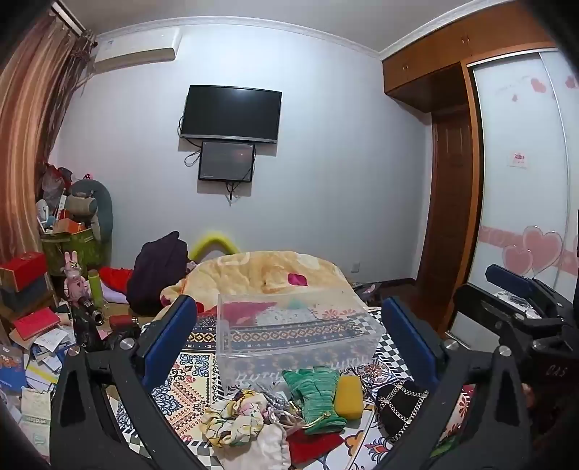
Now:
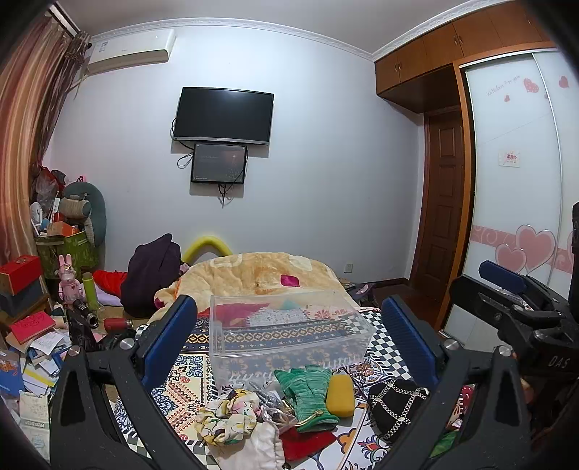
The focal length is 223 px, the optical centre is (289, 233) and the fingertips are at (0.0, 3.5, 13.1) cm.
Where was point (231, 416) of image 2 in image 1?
[237, 418]
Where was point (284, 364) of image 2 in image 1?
[291, 364]
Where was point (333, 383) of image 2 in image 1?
[341, 384]
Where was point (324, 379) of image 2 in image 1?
[333, 380]
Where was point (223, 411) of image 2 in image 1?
[229, 412]
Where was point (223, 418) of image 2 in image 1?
[229, 420]
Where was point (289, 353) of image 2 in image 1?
[297, 353]
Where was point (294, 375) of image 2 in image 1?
[302, 376]
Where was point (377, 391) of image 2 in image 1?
[386, 393]
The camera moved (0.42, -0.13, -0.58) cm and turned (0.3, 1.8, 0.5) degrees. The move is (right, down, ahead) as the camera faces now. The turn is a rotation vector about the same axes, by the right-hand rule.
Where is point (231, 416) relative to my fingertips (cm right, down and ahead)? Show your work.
In image 1: (237, 418)
Lens distortion: too large to triangulate
Depth by eye ≈ 16.6 cm
Right of the camera ≈ -6.1 cm
Down from the camera ≈ 19.0 cm
From the fingertips = (right, down, depth) − fingertips = (-6.1, 19.0, 16.6) − (0.0, 3.5, 13.1) = (-6.1, 15.5, 3.5) cm
Between the fingers? no
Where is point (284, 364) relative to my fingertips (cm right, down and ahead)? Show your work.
In image 1: (291, 364)
Lens distortion: too large to triangulate
Depth by eye ≈ 27.8 cm
Right of the camera ≈ -0.8 cm
Down from the camera ≈ 18.7 cm
From the fingertips = (right, down, depth) − fingertips = (-0.8, 18.7, 27.8) − (0.0, 3.5, 13.1) = (-0.8, 15.2, 14.7) cm
Between the fingers? no
